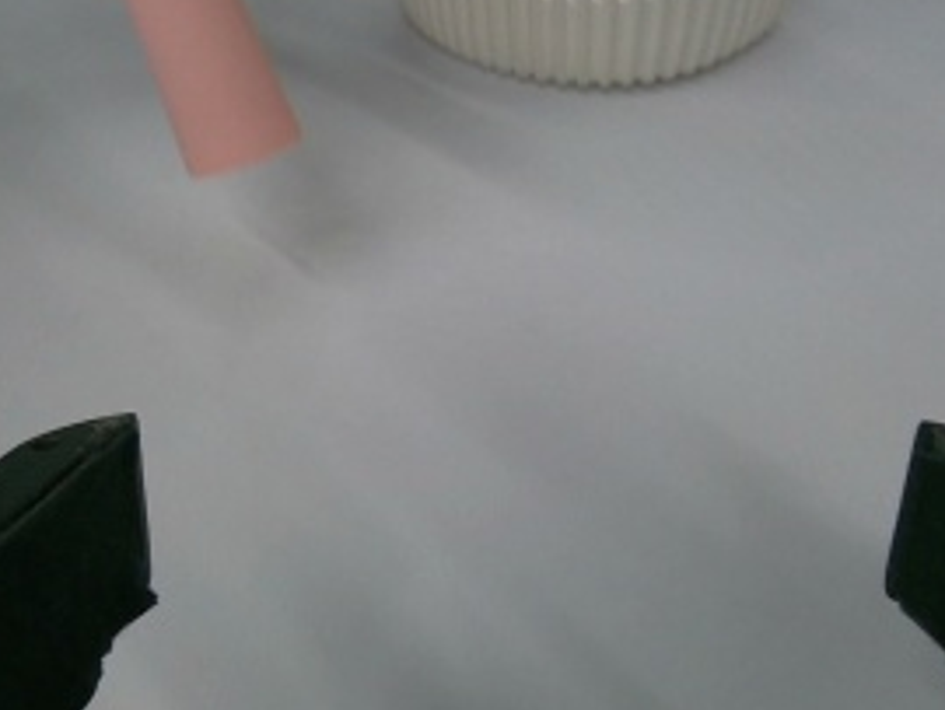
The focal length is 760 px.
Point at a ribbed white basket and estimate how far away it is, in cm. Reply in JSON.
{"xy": [593, 15], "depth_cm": 23.2}
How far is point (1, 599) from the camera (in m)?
0.064
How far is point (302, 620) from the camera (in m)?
0.150
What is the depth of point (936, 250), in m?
0.191
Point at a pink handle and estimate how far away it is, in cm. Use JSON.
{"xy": [211, 71], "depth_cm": 17.1}
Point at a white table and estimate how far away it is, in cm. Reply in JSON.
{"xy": [540, 417], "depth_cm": 17.3}
